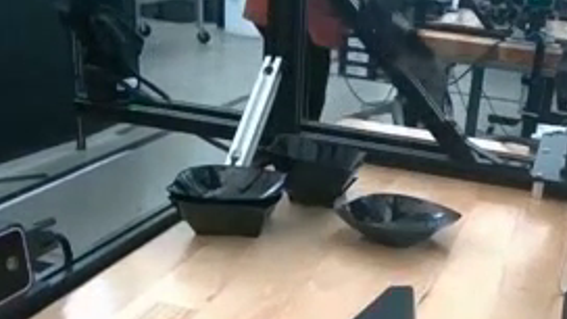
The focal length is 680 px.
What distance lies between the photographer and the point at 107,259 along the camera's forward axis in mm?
543

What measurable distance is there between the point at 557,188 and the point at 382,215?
240mm

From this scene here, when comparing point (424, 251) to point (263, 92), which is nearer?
point (424, 251)

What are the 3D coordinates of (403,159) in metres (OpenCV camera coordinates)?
(0.140, 0.000, 0.785)

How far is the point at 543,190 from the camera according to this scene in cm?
71.7

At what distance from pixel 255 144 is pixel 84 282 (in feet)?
0.95

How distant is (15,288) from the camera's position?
0.46 meters

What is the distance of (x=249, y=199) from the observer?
0.58 meters

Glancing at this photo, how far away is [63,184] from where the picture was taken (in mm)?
2773

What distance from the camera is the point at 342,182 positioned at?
0.65 meters

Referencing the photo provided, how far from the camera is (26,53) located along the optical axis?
2.92m

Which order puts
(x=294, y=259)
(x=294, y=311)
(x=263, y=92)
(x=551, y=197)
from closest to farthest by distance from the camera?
(x=294, y=311), (x=294, y=259), (x=551, y=197), (x=263, y=92)

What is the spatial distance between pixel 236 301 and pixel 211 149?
0.45 meters

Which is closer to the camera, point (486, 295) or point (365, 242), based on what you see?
point (486, 295)

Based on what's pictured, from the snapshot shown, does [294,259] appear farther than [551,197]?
No

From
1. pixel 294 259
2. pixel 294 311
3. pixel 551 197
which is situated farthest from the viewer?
pixel 551 197

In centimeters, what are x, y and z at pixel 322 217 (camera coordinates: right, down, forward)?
(3.7, 5.5, 63.6)

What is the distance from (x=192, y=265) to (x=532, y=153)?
0.46 meters

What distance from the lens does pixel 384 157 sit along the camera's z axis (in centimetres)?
79.3

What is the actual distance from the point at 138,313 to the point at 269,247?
0.14 metres

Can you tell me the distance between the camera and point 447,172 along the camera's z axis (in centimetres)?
76.6

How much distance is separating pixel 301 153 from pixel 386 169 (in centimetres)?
13.7

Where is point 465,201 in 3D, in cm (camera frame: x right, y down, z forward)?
(19.1, 4.3, 69.2)
